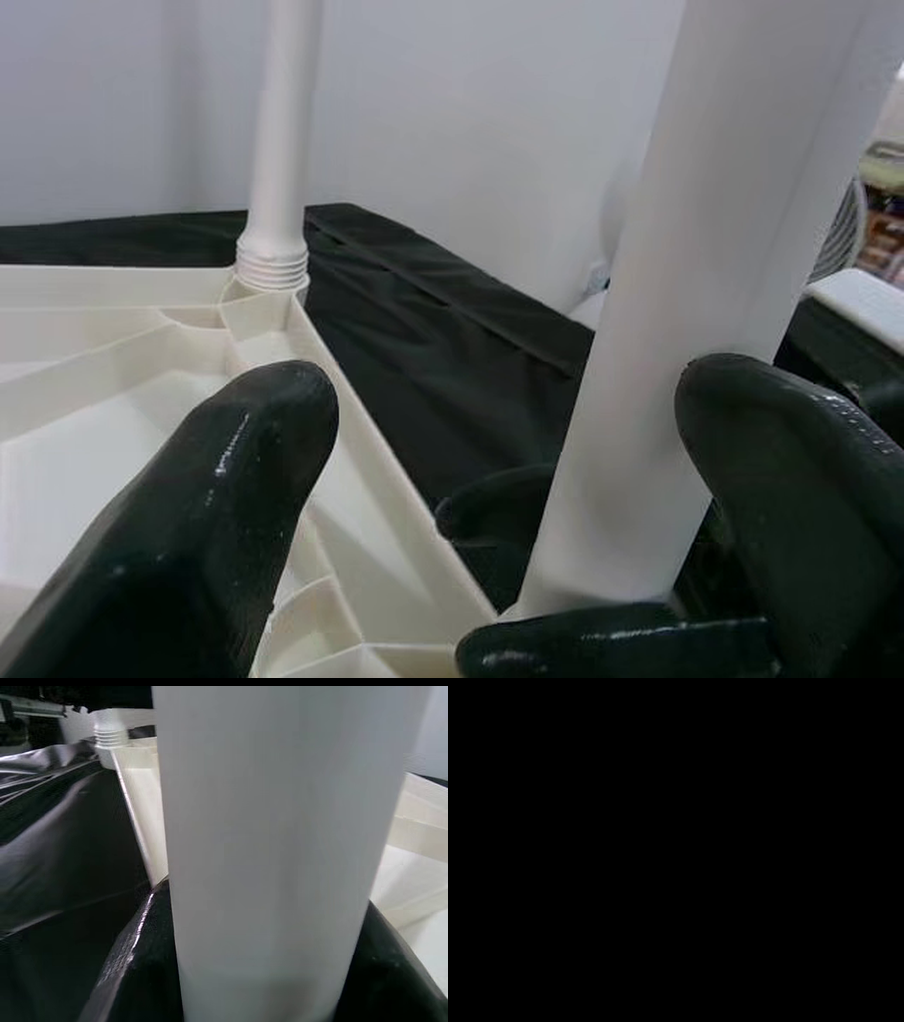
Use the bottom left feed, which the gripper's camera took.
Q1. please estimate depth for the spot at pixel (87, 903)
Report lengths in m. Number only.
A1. 0.254

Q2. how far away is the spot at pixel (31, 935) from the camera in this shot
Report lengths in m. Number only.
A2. 0.225

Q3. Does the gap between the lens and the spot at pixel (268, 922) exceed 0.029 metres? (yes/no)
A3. yes

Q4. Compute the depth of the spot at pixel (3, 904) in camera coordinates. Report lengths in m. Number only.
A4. 0.247

